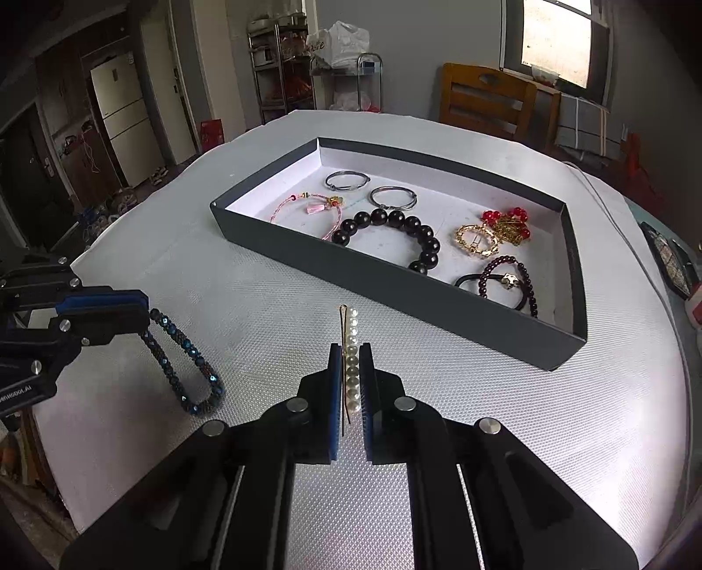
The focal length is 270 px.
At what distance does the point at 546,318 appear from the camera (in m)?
0.160

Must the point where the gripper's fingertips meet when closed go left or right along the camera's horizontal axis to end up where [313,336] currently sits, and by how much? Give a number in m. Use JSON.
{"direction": "left", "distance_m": 0.023}

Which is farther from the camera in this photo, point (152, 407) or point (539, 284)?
point (539, 284)

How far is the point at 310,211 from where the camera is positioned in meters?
0.251

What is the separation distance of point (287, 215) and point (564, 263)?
10.19 inches

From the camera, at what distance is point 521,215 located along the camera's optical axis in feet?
0.716

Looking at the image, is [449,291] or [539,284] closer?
[449,291]

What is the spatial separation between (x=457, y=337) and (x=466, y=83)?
3.937ft

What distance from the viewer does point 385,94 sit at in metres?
1.058

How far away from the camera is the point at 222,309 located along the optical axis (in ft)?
0.611

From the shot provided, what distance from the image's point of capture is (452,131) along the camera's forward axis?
0.435 meters

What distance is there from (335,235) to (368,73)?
1135mm

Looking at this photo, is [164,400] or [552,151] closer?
[164,400]

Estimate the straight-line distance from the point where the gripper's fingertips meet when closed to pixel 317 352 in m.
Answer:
0.038

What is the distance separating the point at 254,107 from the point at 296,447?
2.785 m

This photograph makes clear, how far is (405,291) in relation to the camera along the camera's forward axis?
0.158 meters

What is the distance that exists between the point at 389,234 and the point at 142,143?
3.511m

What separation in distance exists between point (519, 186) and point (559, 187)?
0.184 m

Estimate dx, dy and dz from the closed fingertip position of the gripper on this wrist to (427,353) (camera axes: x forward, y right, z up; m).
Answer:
(0.027, 0.047, -0.004)

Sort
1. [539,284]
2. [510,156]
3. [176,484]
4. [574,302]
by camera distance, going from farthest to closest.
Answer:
1. [510,156]
2. [539,284]
3. [574,302]
4. [176,484]

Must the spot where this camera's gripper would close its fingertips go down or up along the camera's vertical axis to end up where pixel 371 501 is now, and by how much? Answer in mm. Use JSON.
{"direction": "down", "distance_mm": 70}

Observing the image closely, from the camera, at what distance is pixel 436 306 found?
0.153m

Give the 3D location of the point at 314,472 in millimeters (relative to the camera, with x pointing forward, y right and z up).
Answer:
(114, -17, -95)

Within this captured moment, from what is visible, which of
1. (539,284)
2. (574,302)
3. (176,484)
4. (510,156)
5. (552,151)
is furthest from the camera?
(552,151)

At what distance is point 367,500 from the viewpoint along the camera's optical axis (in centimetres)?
10.3

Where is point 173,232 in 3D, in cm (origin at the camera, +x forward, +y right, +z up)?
(26.3, -20.3, 6.4)

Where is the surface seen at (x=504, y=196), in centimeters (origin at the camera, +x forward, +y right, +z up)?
(23.2, 16.0, 9.3)
